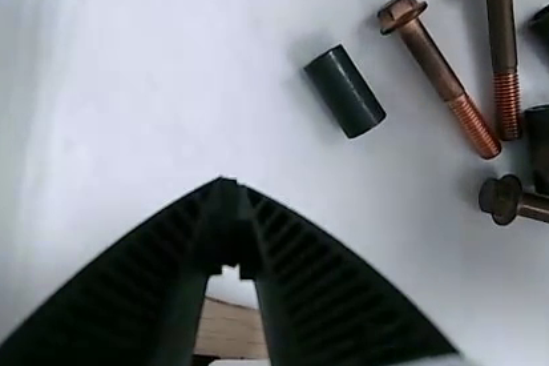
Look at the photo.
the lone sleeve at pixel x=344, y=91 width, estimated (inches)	0.7
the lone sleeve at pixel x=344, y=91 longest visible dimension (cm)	3.4
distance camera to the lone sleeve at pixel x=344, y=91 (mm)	224
